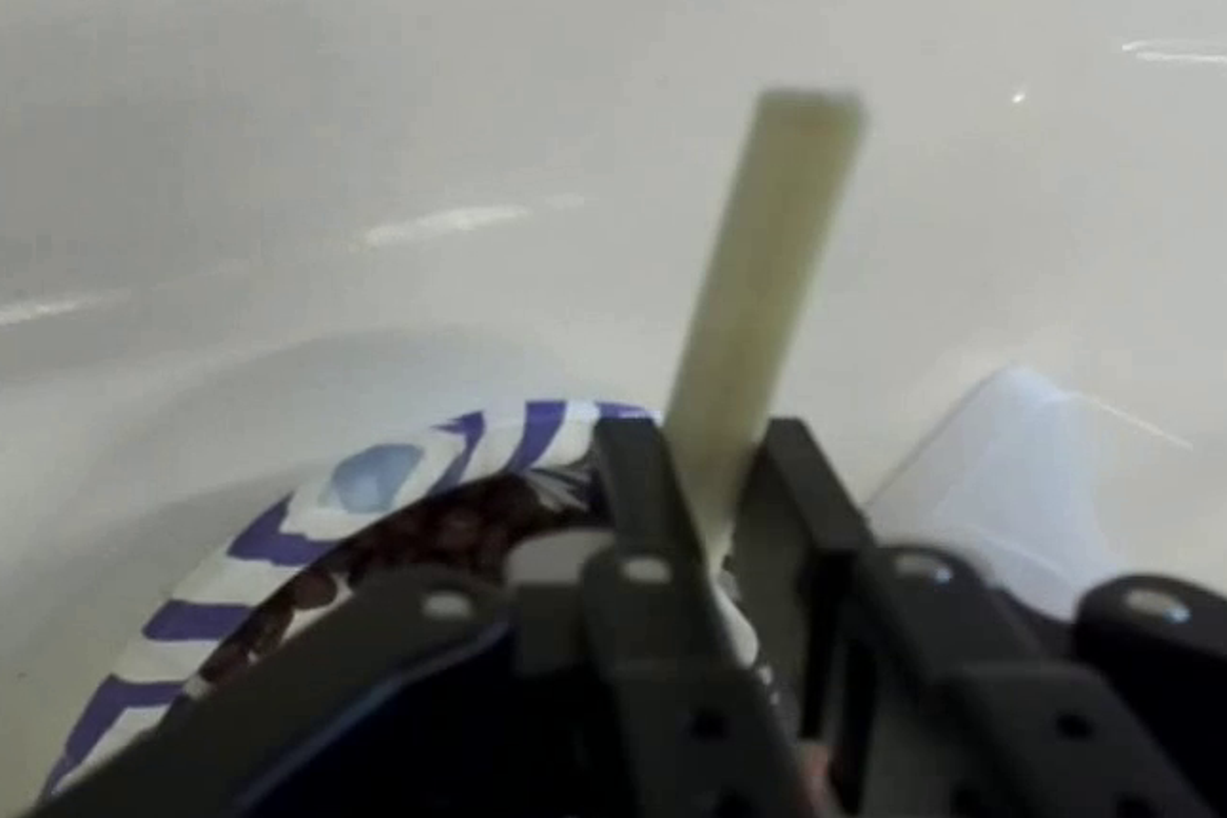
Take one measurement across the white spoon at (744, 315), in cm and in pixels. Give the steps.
Real span ≈ 1.1 cm
Edges: (696, 301), (796, 332)
Span in the image = √((796 - 696)² + (332 - 301)²) = 105 px
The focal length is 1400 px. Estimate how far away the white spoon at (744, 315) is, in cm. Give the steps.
Depth = focal length × real span / span in the image = 1400 × 1.1 / 105 = 14.7 cm
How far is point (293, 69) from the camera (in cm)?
20.6
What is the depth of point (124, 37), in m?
0.191
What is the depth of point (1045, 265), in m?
0.323
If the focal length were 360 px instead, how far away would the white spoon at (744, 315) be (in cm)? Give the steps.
Depth = focal length × real span / span in the image = 360 × 1.1 / 105 = 3.8 cm
